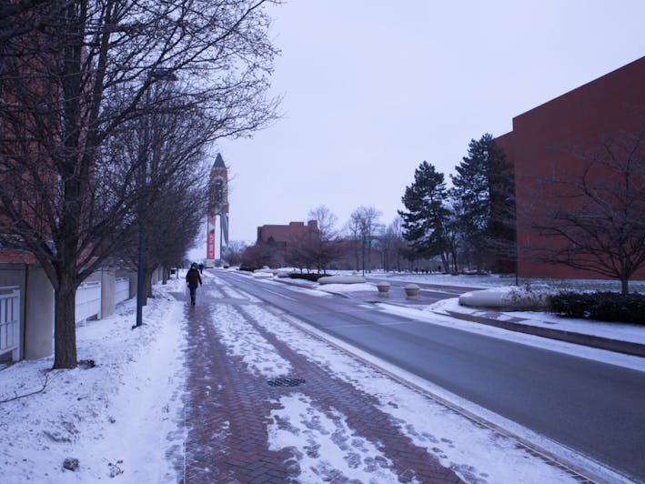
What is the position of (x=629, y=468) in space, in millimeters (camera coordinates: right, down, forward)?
(2694, 1983, 3895)

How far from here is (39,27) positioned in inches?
111

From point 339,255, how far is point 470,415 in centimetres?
3115

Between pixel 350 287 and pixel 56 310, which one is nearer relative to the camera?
pixel 56 310

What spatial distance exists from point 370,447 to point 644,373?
5.67 meters

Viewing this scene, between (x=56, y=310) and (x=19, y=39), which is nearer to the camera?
(x=19, y=39)

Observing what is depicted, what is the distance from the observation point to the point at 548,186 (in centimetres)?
1812

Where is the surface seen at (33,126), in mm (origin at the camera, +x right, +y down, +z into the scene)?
(-3470, -1390, 5166)

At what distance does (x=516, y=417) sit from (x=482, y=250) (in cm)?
4468

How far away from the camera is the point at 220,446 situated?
4.19 m

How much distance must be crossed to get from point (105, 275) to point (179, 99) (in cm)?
766

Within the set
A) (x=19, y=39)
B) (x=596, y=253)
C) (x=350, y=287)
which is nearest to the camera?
(x=19, y=39)

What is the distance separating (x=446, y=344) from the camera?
973 centimetres

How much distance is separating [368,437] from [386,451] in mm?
356

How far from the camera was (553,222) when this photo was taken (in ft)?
41.3

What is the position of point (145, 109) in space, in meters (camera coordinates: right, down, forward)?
(-2.18, -1.62, 5.32)

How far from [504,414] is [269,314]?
36.1 ft

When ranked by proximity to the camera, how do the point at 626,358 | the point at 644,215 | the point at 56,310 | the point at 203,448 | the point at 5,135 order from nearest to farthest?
the point at 203,448 < the point at 5,135 < the point at 56,310 < the point at 626,358 < the point at 644,215

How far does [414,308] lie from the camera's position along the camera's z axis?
55.5 ft

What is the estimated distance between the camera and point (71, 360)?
6.10m

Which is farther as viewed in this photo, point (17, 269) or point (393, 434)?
point (17, 269)

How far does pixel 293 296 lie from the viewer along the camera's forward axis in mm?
24360

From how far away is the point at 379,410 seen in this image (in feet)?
17.2
